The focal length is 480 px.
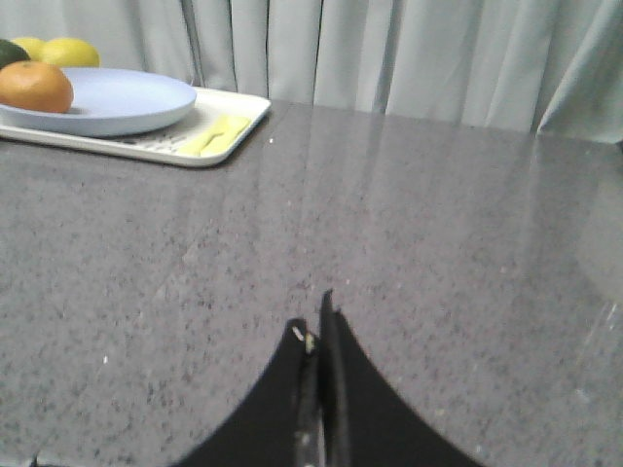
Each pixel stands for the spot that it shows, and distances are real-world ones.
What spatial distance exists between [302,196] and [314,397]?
347 mm

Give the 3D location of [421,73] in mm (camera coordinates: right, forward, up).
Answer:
(163, 698, 216)

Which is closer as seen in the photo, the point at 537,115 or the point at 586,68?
the point at 586,68

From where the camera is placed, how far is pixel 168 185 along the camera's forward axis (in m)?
0.422

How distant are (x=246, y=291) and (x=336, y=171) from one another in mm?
229

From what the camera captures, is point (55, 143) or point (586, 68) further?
point (586, 68)

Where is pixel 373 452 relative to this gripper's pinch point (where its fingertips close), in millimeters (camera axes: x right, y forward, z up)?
(6, -53, 2)

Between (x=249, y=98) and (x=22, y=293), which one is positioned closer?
(x=22, y=293)

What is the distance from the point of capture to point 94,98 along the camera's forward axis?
2.059 ft

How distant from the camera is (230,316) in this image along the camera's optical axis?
0.276m

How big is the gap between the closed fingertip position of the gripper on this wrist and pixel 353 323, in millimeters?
169

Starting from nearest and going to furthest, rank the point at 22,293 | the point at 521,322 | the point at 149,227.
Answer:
1. the point at 22,293
2. the point at 521,322
3. the point at 149,227

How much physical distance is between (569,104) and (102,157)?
25.06 inches

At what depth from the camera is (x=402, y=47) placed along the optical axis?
0.683m

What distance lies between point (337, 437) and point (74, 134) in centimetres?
48.2

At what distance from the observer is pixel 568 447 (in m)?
0.219

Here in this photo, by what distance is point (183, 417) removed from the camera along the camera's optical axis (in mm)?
213

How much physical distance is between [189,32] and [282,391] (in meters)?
0.725

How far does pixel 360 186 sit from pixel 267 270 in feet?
0.589

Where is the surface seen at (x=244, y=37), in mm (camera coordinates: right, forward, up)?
(-94, 710, 272)

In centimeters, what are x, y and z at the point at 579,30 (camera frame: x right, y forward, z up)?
(37.0, 66.0, 26.2)

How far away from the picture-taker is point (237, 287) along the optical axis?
30.1cm

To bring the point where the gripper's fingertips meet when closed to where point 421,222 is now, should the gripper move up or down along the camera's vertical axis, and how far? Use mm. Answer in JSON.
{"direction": "up", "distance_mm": 32}

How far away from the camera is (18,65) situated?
493mm

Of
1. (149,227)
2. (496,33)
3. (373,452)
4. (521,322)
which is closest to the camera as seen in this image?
(373,452)

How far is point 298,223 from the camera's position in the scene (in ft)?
1.266

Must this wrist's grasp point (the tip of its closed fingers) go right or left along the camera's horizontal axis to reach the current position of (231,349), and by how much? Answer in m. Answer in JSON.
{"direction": "left", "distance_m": 0.043}
